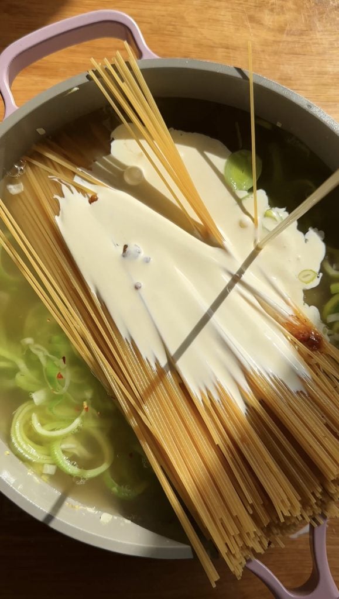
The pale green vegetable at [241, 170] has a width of 0.029 m.
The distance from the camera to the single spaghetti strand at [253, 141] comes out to 0.455 m.
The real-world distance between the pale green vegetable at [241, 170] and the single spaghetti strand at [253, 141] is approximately 0.042 m.
